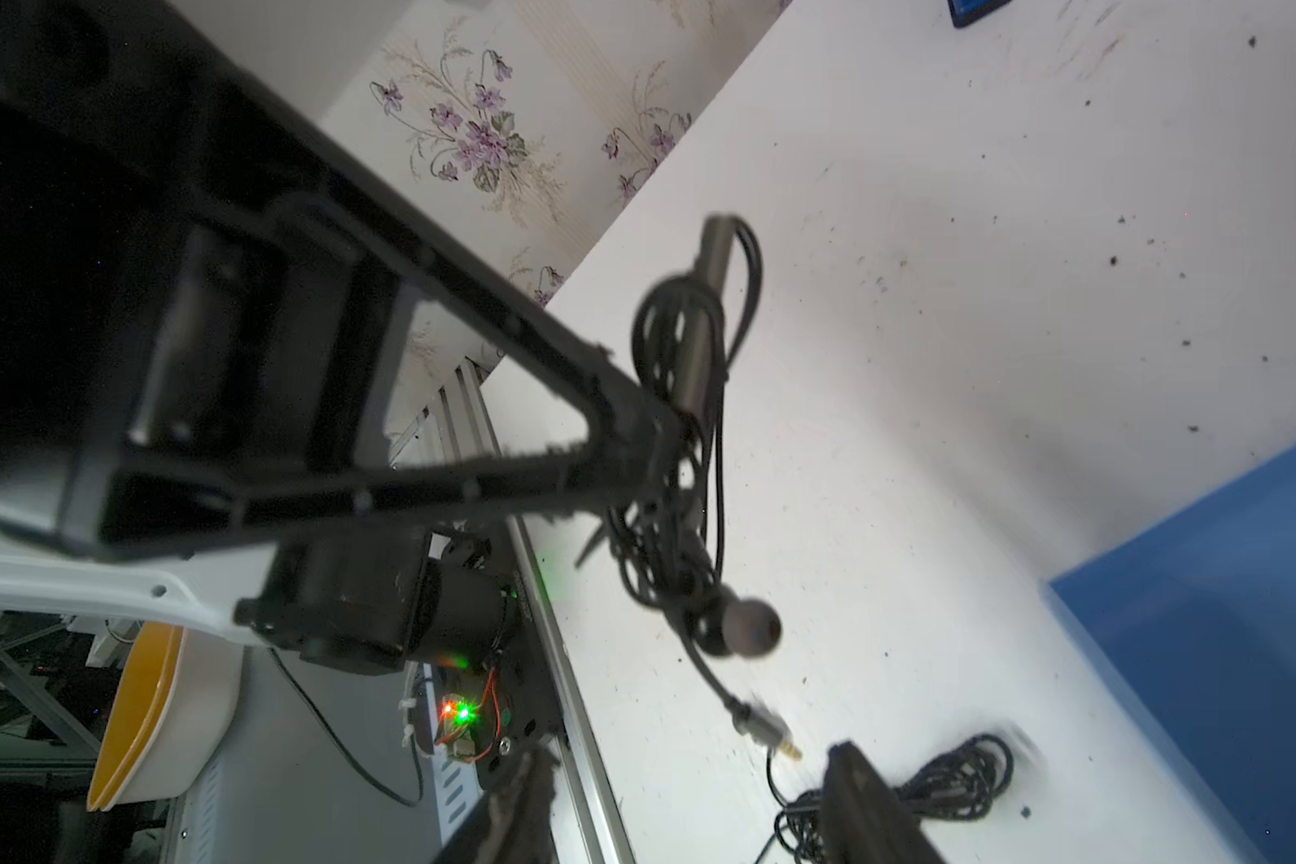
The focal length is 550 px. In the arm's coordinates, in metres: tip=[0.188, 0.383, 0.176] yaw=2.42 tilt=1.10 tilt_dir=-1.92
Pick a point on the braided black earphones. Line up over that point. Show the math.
Braided black earphones: pixel (947, 779)
Where the gripper would land: (932, 787)
Offset right in the image ≈ 0.009 m
Offset up in the image ≈ 0.003 m
Image right, in the arm's axes = (cos(yaw), sin(yaw)) = (cos(2.42), sin(2.42)) = (-0.751, 0.661)
Image up, in the arm's axes = (-sin(yaw), cos(yaw)) = (-0.661, -0.751)
Move = offset right * image right + offset up * image up = 0.009 * (-0.751, 0.661) + 0.003 * (-0.661, -0.751) = (-0.009, 0.004) m
New position = tip + move = (0.188, 0.383) + (-0.009, 0.004) = (0.179, 0.387) m
Length of the move = sqrt((-0.009)^2 + 0.004^2) = 0.010 m
Lined up before the move (within 0.02 m)? 0.010 < 0.02, so yes
